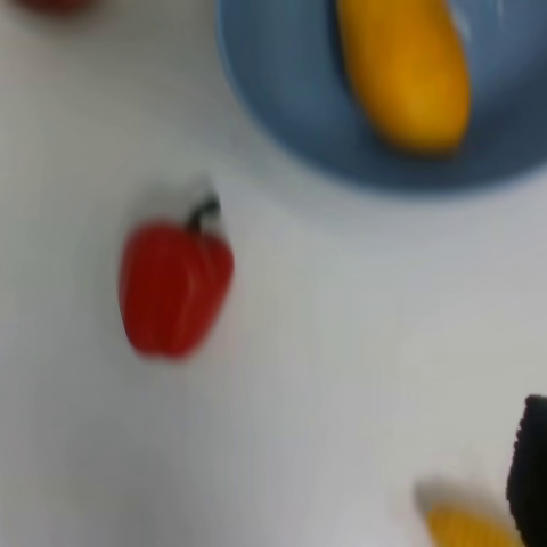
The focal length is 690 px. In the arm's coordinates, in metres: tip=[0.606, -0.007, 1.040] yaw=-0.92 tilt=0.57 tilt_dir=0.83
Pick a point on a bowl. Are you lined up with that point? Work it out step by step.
Bowl: at (277, 45)
Spot straight below the gripper: (257, 405)
Gap right in the picture ≈ 0.014 m
Gap up in the picture ≈ 0.198 m
Picture right, in the arm's axes = (cos(yaw), sin(yaw)) = (cos(-0.92), sin(-0.92)) = (0.606, -0.796)
Picture up, in the arm's axes = (-sin(yaw), cos(yaw)) = (0.796, 0.606)
Move = gap right · picture right + gap up · picture up = 0.014 · (0.606, -0.796) + 0.198 · (0.796, 0.606) = (0.166, 0.109) m
New position = tip + move = (0.606, -0.007) + (0.166, 0.109) = (0.772, 0.102) m
Distance to move = √(0.166² + 0.109²) = 0.199 m
Lined up (within 0.02 m)? 0.199 ≥ 0.02, so no
